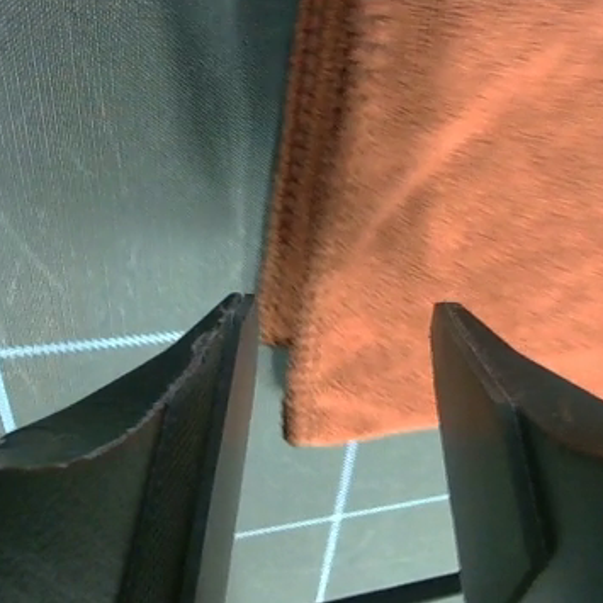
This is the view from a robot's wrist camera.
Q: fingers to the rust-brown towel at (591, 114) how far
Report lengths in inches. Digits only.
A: 2.8
